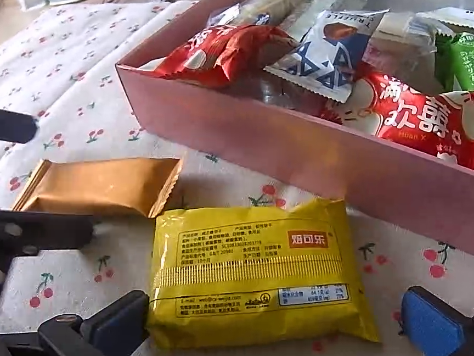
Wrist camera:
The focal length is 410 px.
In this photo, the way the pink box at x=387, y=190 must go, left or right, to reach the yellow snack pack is left.
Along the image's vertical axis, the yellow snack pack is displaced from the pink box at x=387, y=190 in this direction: down.
